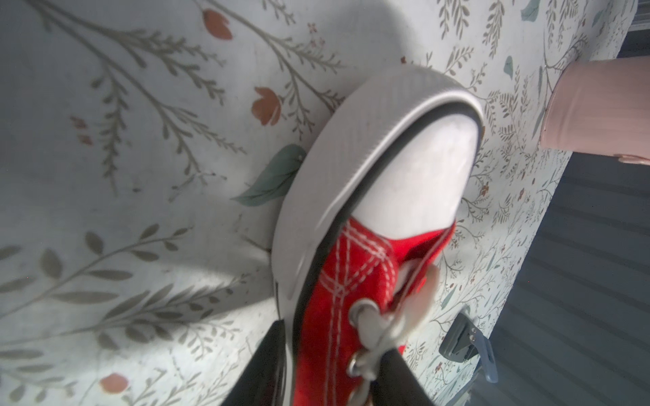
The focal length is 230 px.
Figure out the distance from the fingertips to the shoe. (Unit: cm) A rough figure will do.
roughly 5 cm
